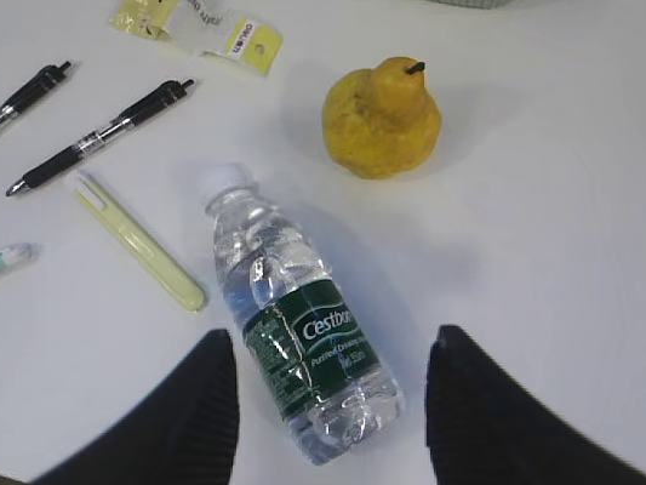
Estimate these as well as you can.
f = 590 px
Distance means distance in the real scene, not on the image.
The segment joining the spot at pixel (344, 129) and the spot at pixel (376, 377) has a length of 141 millimetres.
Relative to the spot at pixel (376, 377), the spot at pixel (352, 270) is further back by 64 millimetres.
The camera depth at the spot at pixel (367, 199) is 387 millimetres.
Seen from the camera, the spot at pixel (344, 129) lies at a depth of 345 millimetres.
